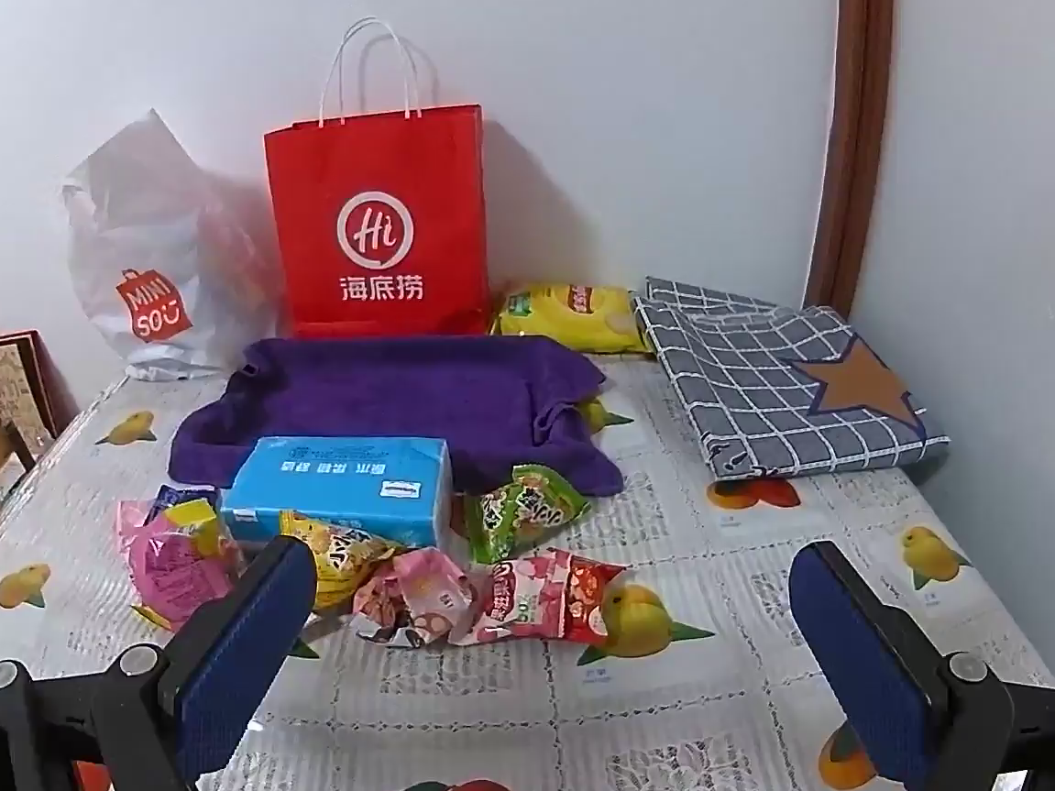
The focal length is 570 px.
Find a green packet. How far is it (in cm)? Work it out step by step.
Position in the image: (509, 521)
Endpoints: (469, 541), (565, 480)
Size in the image = √((565 − 469)² + (541 − 480)²) = 114 px
Physical size ≈ 8.1 cm
Distance = focal length × physical size / size in the image = 570 × 8.1 / 114 = 40.5 cm
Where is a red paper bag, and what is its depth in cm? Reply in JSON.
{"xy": [377, 198], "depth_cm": 53.7}
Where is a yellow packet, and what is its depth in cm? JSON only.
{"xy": [586, 318], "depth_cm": 64.4}
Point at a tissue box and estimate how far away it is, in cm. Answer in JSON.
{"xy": [387, 488], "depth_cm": 35.6}
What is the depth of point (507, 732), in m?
0.262
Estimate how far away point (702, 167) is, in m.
0.654
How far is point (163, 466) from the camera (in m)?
0.444
